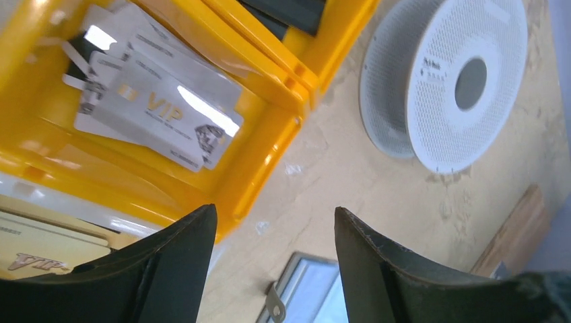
### Guess how far pixel (281, 198) is from the lens. [cm] Tell me briefly.
Estimated at 31.0 cm.

### Need to know if pixel (124, 95) is further from the camera than pixel (550, 197).
no

### From this vantage point, how far off is pixel (380, 145) (cm)? Tell me briefly.
35.4 cm.

